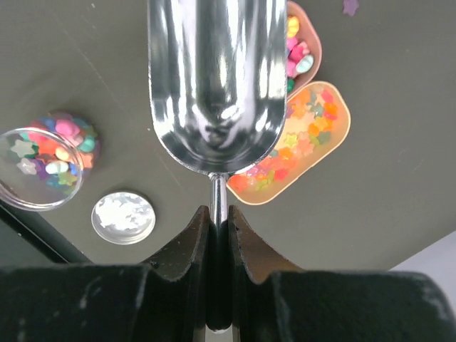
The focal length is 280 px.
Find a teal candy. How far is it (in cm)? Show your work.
Location: (87, 145)
Edges: (82, 151), (93, 138)
Size in the image = √((93 − 82)² + (151 − 138)²) = 17 px
Physical size ≈ 2.0 cm
Depth = focal length × physical size / size in the image = 280 × 2.0 / 17 = 32.9 cm
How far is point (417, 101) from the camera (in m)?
0.437
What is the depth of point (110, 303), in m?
0.031
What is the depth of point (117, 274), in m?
0.033
